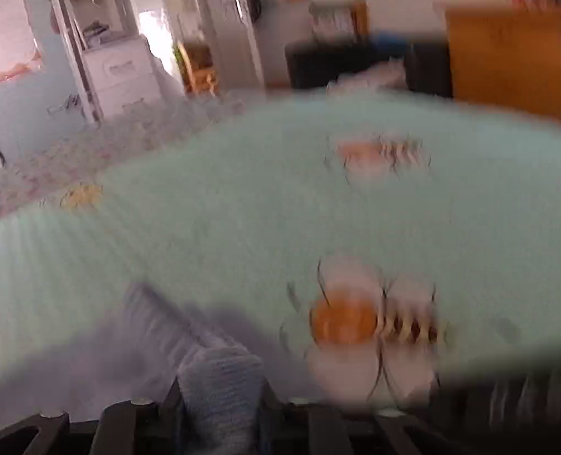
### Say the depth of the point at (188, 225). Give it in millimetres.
Approx. 409 millimetres.

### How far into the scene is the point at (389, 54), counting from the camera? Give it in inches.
Approx. 68.9 inches.

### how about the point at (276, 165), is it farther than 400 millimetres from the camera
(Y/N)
Y.

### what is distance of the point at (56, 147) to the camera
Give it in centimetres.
Approx. 108.5 centimetres.

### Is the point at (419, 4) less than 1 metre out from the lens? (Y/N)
N.

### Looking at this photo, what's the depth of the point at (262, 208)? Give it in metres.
Approx. 0.416 metres.

